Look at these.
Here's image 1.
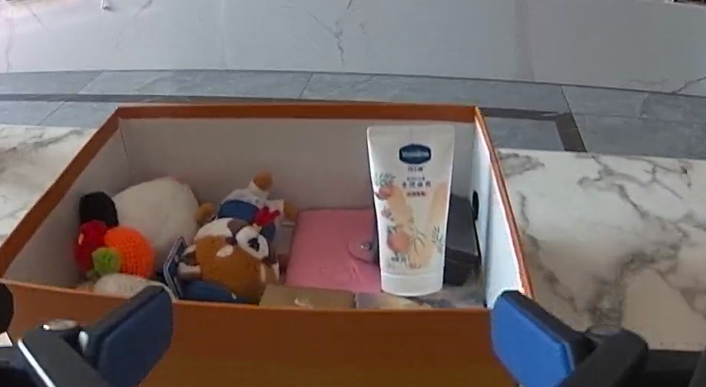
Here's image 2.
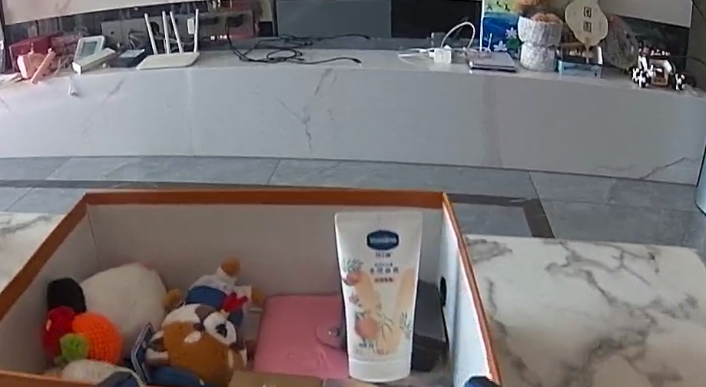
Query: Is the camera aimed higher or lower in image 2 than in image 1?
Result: higher
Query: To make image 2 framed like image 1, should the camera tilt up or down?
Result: down
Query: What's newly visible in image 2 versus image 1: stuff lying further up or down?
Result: up
